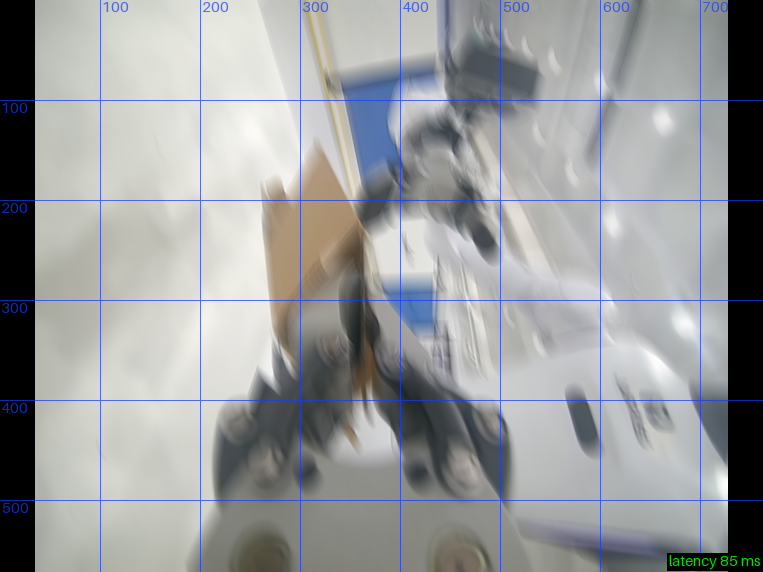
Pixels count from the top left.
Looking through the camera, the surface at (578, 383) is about 0.33 metres away.
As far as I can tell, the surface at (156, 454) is 0.23 metres from the camera.
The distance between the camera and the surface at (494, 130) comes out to 5.82 metres.
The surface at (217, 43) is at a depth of 0.30 metres.
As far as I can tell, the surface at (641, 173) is 3.12 metres from the camera.
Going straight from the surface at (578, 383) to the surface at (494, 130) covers 7.21 metres.
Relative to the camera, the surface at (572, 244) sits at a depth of 4.41 metres.
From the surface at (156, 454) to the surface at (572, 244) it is 5.76 metres.
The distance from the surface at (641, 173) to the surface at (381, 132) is 3.48 metres.
